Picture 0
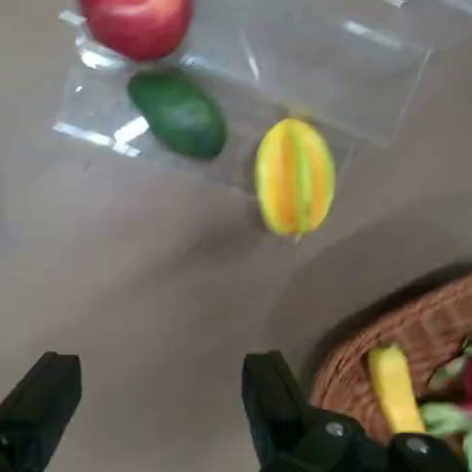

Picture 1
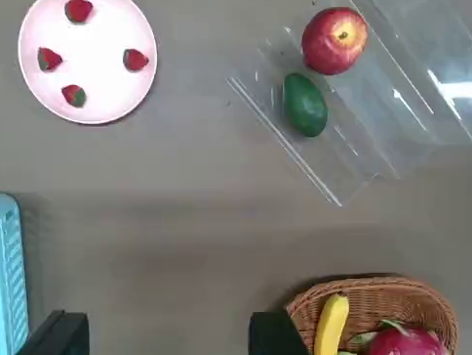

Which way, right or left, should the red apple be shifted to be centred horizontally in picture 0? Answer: right
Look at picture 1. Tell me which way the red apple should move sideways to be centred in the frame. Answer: left
